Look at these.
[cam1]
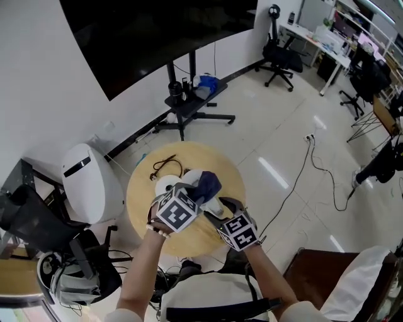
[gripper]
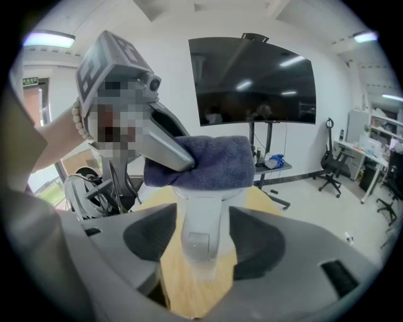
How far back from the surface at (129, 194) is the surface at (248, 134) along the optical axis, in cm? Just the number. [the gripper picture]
31.2
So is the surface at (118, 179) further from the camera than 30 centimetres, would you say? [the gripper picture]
Yes.
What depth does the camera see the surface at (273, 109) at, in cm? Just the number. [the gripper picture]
59.9
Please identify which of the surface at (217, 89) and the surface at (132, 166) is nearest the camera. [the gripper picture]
surface at (217, 89)
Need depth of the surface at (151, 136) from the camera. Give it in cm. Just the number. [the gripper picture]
7.8
